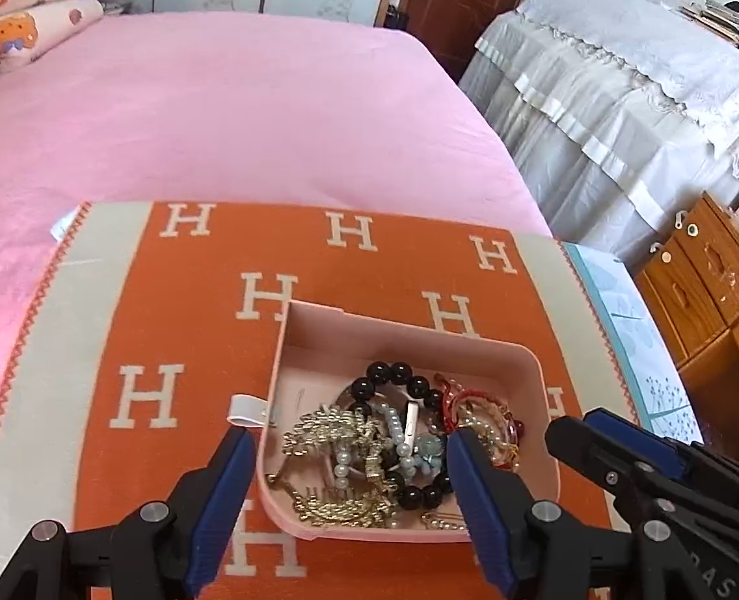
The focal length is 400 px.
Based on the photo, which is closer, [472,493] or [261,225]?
[472,493]

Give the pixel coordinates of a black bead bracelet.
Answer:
[389,374]

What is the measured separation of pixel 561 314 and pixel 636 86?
1.393 m

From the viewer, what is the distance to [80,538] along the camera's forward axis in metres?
0.061

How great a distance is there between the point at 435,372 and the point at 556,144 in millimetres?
1636

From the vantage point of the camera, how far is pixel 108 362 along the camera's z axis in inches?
10.12

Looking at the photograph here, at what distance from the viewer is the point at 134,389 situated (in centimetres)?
25.1

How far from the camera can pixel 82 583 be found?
2.12 inches

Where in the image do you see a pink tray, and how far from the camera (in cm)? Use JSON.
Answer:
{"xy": [409, 332], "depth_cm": 28.3}

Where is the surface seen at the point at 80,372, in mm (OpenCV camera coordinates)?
(-218, 52, 244)

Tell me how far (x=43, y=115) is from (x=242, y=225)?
89.1cm

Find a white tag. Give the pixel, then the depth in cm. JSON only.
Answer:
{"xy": [246, 410], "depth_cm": 23.3}

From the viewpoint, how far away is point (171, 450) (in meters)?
0.233

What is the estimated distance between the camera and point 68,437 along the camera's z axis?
0.696 ft

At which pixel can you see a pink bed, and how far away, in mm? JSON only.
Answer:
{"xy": [233, 98], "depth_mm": 875}

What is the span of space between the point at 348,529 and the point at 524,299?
31.6 centimetres

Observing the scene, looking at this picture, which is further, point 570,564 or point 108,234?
point 108,234

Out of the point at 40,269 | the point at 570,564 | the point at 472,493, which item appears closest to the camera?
the point at 570,564

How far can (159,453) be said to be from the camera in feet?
0.751

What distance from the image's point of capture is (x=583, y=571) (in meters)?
0.057

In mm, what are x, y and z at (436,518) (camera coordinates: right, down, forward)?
(44, 139, 229)

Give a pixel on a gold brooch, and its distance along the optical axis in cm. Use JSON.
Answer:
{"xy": [324, 430], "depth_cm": 23.9}
